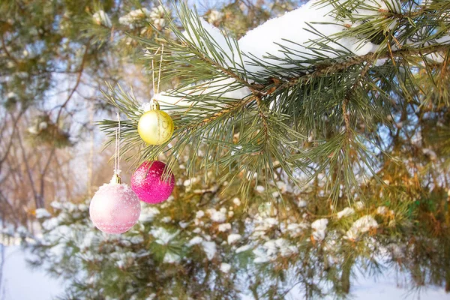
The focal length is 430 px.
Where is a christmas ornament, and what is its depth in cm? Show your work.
Position in the image: (115, 201)
Opposite edges: (113, 232), (118, 112)
Apparent span = sqrt((118 - 113)^2 + (232 - 112)^2) = 120 px
Real span ≈ 14.7 cm
Depth = focal length * real span / apparent span = 430 * 14.7 / 120 = 52.7 cm
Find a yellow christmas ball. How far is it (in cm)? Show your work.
Position in the image: (155, 127)
Opposite edges: (137, 127), (172, 126)
Apparent span = sqrt((172 - 137)^2 + (127 - 126)^2) = 35 px
Real span ≈ 3.9 cm
Depth = focal length * real span / apparent span = 430 * 3.9 / 35 = 47.9 cm
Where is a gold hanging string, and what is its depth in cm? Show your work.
Position in the image: (117, 152)
Opposite edges: (116, 182), (118, 112)
Apparent span = sqrt((118 - 116)^2 + (182 - 112)^2) = 70 px
Real span ≈ 9.3 cm
Depth = focal length * real span / apparent span = 430 * 9.3 / 70 = 57.1 cm
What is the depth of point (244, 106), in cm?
53.4
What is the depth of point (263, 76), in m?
0.520
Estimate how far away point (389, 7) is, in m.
0.475
